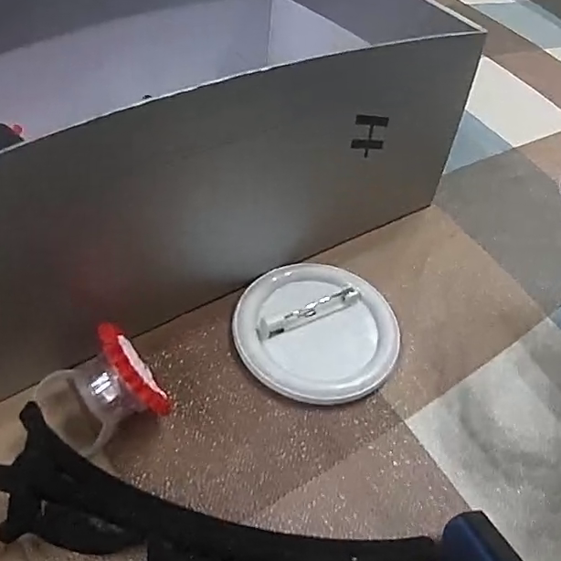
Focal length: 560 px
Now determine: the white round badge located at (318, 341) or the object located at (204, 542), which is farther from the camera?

white round badge

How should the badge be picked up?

Grip it by its rim and avoid pressing on the pin across its back.

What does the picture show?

A round white pin-back badge lies face down beside an open grey box on a checked surface, near a small clear item with a red scalloped edge and a black object in the foreground.

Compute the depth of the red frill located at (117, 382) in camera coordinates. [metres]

0.115

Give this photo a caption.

A pin-back badge lying face down beside an open grey box.

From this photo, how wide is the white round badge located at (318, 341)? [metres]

0.042

